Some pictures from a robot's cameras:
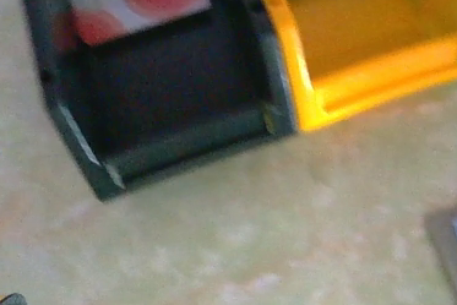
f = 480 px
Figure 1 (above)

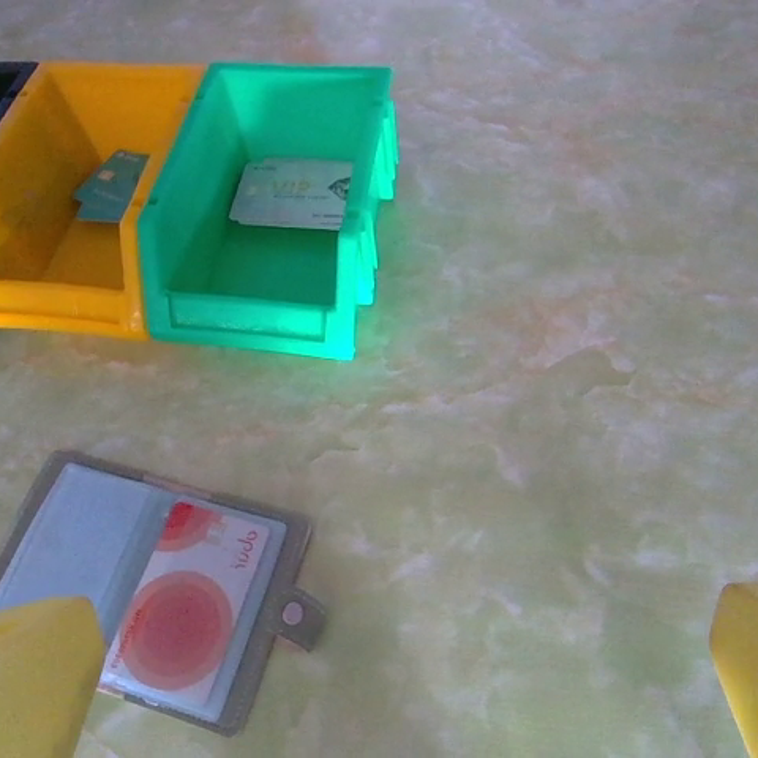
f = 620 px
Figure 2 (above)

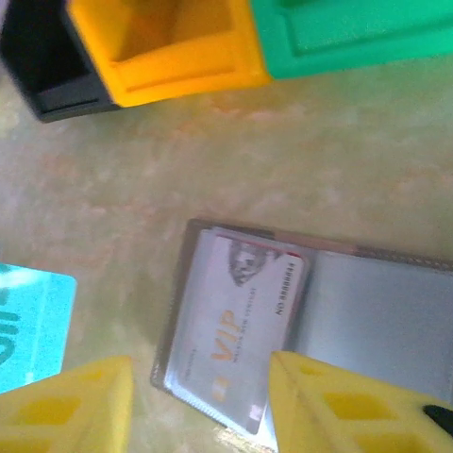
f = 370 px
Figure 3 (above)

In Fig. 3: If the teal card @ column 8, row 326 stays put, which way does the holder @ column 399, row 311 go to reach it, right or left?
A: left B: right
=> A
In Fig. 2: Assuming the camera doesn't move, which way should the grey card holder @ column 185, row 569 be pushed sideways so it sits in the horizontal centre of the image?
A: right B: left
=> A
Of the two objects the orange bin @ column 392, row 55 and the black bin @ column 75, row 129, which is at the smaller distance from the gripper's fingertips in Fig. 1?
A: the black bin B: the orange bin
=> A
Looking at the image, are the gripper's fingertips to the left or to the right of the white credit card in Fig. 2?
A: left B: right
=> B
